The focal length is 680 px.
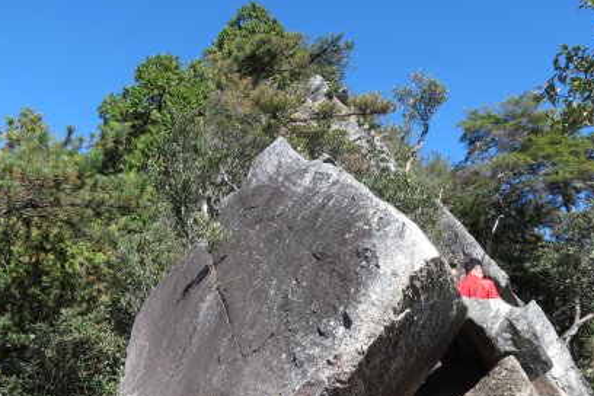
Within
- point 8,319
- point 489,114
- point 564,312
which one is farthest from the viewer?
point 489,114

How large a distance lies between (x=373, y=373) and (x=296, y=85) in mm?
19092

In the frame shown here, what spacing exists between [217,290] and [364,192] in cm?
217

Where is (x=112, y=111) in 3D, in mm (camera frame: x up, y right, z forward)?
(3245, -6905, 25670)

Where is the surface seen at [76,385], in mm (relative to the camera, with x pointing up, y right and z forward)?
(-3806, -4484, 13756)

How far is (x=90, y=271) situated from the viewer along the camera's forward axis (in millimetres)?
15816

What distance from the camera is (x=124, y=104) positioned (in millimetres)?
25626

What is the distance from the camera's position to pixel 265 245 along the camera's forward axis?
7.34m

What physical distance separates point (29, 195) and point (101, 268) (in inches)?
113

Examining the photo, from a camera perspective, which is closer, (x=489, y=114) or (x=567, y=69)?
(x=567, y=69)

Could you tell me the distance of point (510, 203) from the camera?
2718 centimetres

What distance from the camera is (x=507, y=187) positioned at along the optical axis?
27.1 metres

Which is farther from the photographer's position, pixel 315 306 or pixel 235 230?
pixel 235 230

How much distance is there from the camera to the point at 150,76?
84.0ft

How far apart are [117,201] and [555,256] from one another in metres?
15.2

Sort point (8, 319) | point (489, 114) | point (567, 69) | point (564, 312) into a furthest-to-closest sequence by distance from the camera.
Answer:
point (489, 114) → point (564, 312) → point (8, 319) → point (567, 69)

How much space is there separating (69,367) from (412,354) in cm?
948

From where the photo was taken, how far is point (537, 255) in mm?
23685

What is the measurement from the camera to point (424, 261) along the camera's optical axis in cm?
584

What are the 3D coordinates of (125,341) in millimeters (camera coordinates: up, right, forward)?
(-2901, -3458, 13692)

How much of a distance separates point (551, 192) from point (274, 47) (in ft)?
39.6

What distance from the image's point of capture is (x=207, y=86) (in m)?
23.8
